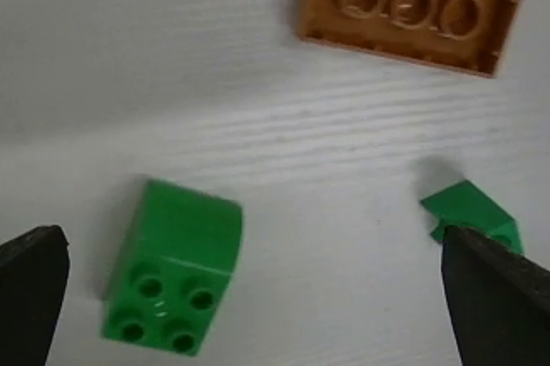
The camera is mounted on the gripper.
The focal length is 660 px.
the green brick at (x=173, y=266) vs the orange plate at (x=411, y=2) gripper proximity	The green brick.
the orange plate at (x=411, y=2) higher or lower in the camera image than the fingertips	Higher.
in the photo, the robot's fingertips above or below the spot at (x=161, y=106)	Below.
